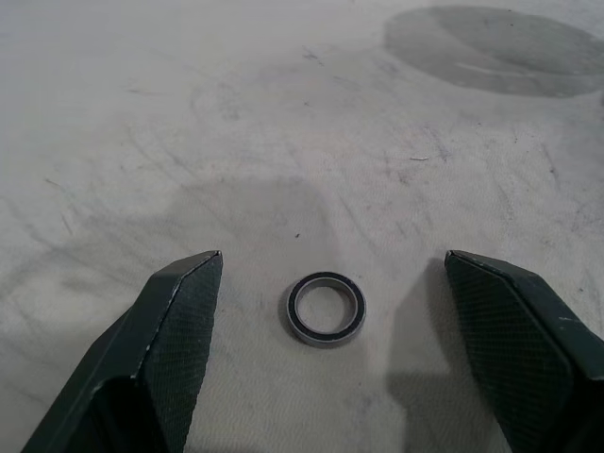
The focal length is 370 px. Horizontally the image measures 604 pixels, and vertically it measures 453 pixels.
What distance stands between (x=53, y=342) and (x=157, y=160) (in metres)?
0.074

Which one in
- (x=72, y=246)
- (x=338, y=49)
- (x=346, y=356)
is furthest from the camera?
(x=338, y=49)

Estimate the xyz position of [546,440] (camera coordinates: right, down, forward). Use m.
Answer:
(0.043, 0.037, 0.063)

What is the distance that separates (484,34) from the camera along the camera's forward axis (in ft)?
0.664

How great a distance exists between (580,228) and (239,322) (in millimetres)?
111

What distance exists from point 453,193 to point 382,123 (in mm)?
46

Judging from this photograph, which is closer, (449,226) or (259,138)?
(449,226)

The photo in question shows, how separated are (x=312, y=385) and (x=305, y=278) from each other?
2.8 centimetres

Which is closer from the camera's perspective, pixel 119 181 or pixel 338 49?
pixel 119 181

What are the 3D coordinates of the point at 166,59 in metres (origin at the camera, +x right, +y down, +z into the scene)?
(-0.070, -0.089, 0.194)

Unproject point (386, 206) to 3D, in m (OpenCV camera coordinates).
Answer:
(0.029, -0.007, 0.125)

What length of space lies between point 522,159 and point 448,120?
33mm

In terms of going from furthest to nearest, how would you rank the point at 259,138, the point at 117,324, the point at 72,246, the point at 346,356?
the point at 259,138 → the point at 72,246 → the point at 346,356 → the point at 117,324

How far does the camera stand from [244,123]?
0.515 feet

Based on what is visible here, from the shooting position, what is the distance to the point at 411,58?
188 mm

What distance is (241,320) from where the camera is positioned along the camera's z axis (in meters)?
0.100

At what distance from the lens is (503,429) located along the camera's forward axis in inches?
2.98

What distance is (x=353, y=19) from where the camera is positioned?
218 millimetres

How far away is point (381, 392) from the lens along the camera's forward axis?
8.8 cm

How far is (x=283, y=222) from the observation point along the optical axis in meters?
0.122

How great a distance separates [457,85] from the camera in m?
0.171

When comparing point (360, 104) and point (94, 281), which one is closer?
point (94, 281)
